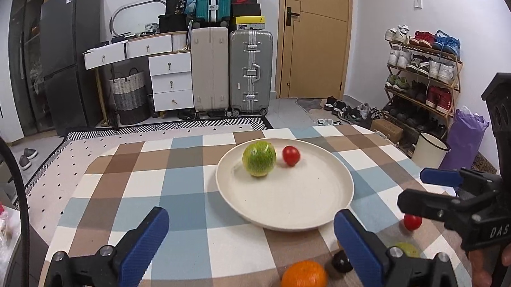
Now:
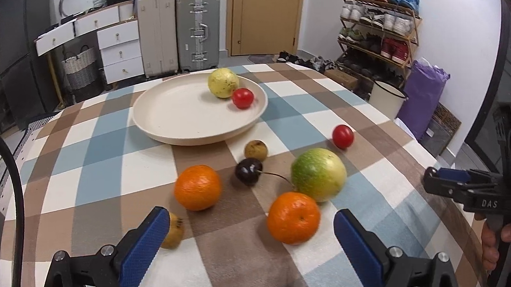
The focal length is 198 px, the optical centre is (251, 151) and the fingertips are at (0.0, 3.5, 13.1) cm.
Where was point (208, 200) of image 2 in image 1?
out of view
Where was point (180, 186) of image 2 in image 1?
[293, 283]
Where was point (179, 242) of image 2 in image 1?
out of view
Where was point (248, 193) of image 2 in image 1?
[341, 280]
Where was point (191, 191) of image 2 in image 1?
out of view
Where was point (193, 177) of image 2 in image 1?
[307, 275]
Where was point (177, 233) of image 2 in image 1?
out of view
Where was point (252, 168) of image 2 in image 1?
[349, 260]
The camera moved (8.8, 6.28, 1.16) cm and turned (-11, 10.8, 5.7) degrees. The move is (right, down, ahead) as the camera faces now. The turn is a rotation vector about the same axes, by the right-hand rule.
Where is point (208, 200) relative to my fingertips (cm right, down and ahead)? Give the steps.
Same point in image 1: out of view, so can't triangulate
Depth ≈ 17.9 cm
Right of the camera ≈ -4.0 cm
Down from the camera ≈ 4.6 cm
Offset = (right, down, depth) − fingertips = (-4.0, 4.6, 17.9) − (0.0, 3.5, 13.1) = (-4.0, 1.1, 4.8) cm
Between the fingers? no
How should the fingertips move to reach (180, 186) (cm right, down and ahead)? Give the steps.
Same point in image 1: (293, 283)
Lens distortion: too large to triangulate
Depth ≈ 17.8 cm
Right of the camera ≈ -6.7 cm
Down from the camera ≈ 3.3 cm
Offset = (right, down, depth) − fingertips = (-6.7, 3.3, 17.8) − (0.0, 3.5, 13.1) = (-6.7, -0.2, 4.7) cm
Between the fingers? no
